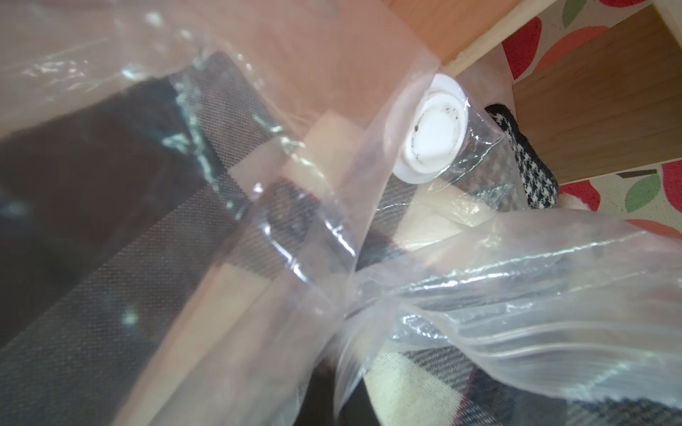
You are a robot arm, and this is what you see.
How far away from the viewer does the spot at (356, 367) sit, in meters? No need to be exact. 0.07 meters.
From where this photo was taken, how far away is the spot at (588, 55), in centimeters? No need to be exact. 36 centimeters, roughly.
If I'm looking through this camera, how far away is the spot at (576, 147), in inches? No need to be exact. I'd say 15 inches.
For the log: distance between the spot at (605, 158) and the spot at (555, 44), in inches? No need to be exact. About 10 inches apart.
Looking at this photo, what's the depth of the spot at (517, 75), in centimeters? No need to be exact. Roughly 47 centimeters from the viewpoint.
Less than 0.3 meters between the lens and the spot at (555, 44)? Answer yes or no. no
